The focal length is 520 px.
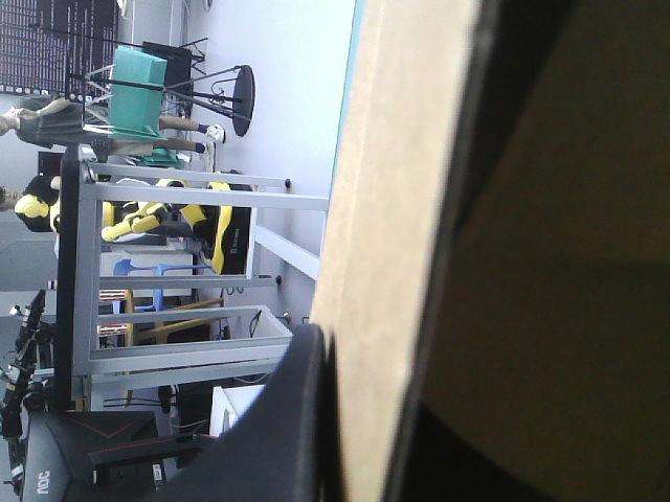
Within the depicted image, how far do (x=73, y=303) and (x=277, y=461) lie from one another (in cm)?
163.9

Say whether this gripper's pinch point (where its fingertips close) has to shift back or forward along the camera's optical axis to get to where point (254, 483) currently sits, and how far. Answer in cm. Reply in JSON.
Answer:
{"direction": "back", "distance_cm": 5.9}

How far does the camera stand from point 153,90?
3.36 metres

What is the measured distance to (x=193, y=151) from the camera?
385.0 centimetres

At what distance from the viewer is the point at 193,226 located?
10.822ft

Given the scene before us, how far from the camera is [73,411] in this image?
5.438ft

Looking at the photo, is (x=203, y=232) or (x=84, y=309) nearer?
(x=84, y=309)

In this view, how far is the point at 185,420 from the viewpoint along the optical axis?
3.38 metres

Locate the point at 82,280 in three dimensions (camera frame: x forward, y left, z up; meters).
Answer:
(1.534, 0.730, -0.164)

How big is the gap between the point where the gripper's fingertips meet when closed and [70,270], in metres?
1.55

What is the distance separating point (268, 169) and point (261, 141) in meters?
0.22

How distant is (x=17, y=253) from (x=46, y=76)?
1541 mm

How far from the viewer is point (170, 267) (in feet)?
11.95

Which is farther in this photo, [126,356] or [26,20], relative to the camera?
[26,20]

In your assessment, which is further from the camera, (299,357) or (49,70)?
(49,70)

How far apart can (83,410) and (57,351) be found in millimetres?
313

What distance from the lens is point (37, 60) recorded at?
444.7 centimetres

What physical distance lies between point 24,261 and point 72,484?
11.016 feet

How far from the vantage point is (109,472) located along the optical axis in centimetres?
145.0

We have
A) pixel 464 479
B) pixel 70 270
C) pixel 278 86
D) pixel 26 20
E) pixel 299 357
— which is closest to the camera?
pixel 464 479

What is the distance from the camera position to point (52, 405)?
1.62 metres

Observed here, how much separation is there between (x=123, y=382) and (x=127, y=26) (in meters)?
3.81

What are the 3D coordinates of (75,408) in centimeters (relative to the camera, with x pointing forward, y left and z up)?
(171.3, 83.4, -60.2)

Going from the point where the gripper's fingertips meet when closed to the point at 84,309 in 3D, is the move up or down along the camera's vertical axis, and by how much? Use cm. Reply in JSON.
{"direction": "down", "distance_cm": 22.0}

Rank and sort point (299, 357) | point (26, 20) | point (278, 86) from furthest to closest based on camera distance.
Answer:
1. point (26, 20)
2. point (278, 86)
3. point (299, 357)

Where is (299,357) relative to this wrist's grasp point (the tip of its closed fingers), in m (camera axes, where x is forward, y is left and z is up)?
(-0.022, 0.007, 0.006)

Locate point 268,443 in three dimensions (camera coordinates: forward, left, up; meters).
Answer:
(0.071, 0.009, -0.030)
